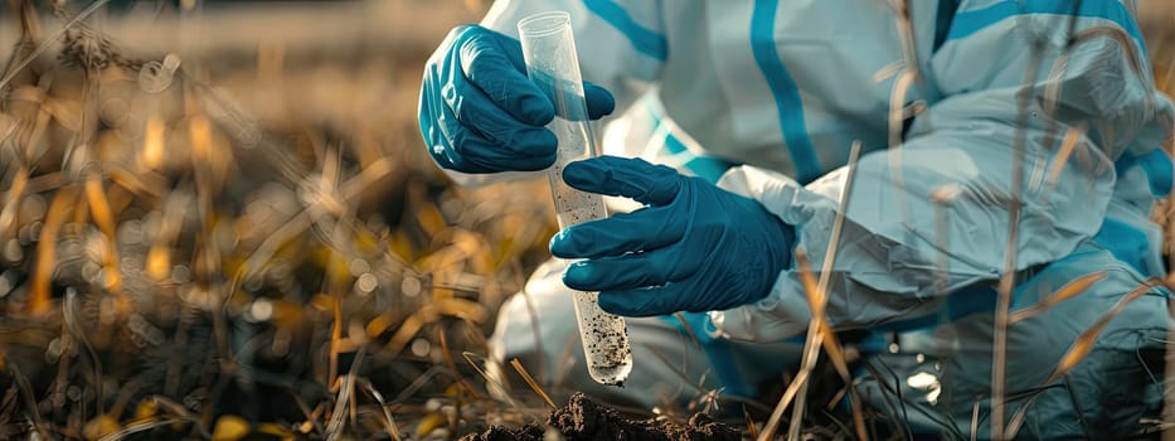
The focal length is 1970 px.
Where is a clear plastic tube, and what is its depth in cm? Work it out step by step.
Position in the image: (571, 200)
Edge pixels: (545, 14), (611, 382)
Size in the image = √((611 - 545)² + (382 - 14)²) = 374 px
Real size ≈ 24.8 cm
Distance from the camera = focal length · real size / size in the image = 1970 · 24.8 / 374 = 130.6 cm
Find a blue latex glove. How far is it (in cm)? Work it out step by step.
Position in the image: (671, 242)
Edge pixels: (561, 232), (790, 262)
Size in the image = √((790 - 561)² + (262 - 232)²) = 231 px
Real size ≈ 15.9 cm
Distance from the camera = focal length · real size / size in the image = 1970 · 15.9 / 231 = 135.6 cm
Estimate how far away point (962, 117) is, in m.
1.479
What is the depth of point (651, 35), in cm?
162.2
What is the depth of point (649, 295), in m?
1.353
